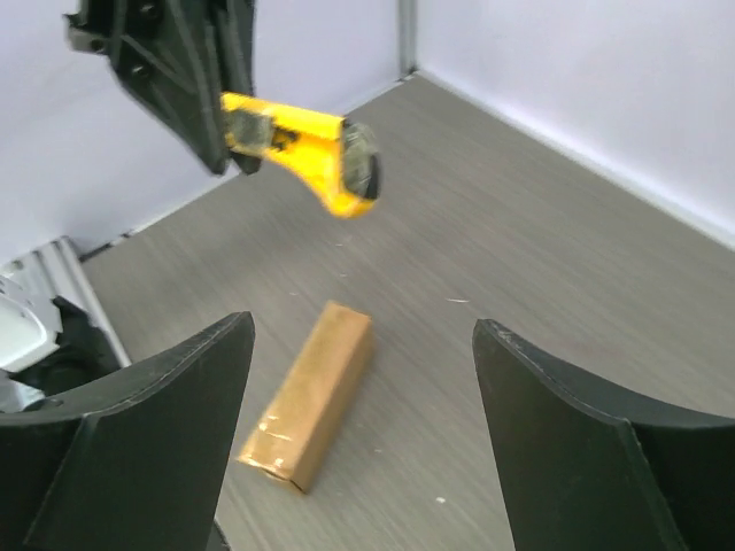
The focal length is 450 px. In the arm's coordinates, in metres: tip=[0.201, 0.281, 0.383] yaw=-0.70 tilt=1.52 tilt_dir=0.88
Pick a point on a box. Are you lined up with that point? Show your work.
Box: pixel (308, 394)
Going straight down, the gripper lands at: (399, 517)
Gap right in the image ≈ -0.080 m
Gap up in the image ≈ 0.090 m
Image right, in the arm's axes = (cos(yaw), sin(yaw)) = (cos(-0.70), sin(-0.70)) = (0.765, -0.644)
Image up, in the arm's axes = (-sin(yaw), cos(yaw)) = (0.644, 0.765)
Move = gap right · image right + gap up · image up = -0.080 · (0.765, -0.644) + 0.090 · (0.644, 0.765) = (-0.003, 0.120) m
New position = tip + move = (0.201, 0.281) + (-0.003, 0.120) = (0.198, 0.401) m
Distance to move = √((-0.003)² + 0.120²) = 0.120 m
Lined up (within 0.02 m)? 0.120 ≥ 0.02, so no
